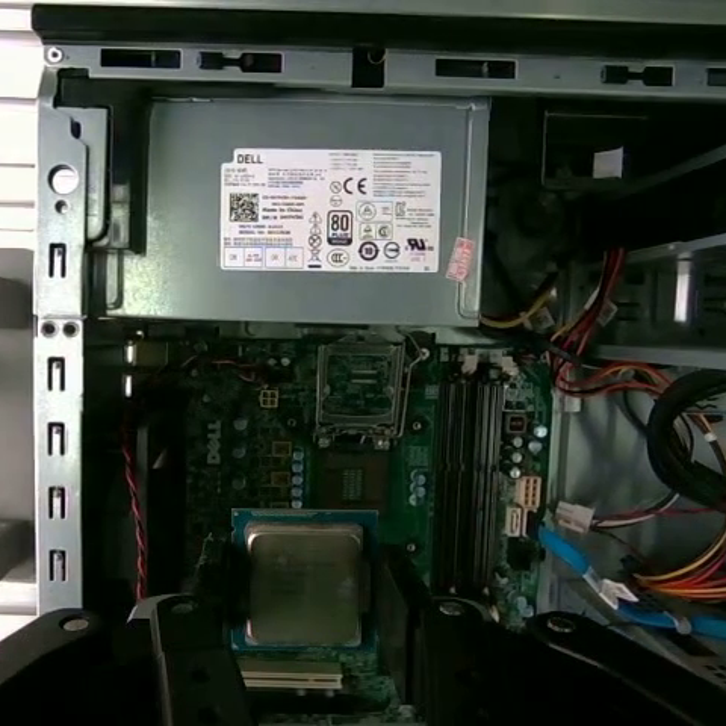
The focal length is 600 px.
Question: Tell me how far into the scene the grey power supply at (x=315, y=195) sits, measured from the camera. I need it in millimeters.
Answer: The camera is 212 mm from the grey power supply at (x=315, y=195).

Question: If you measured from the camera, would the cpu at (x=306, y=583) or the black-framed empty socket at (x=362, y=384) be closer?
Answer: That would be the cpu.

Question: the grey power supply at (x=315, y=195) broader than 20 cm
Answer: nope

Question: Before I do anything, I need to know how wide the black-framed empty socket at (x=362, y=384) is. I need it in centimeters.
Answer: Around 5 cm across.

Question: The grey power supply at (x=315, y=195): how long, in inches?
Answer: Looks like 5 in.

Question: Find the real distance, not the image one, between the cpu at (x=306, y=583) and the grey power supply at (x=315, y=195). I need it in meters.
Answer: The distance is about 0.13 m.

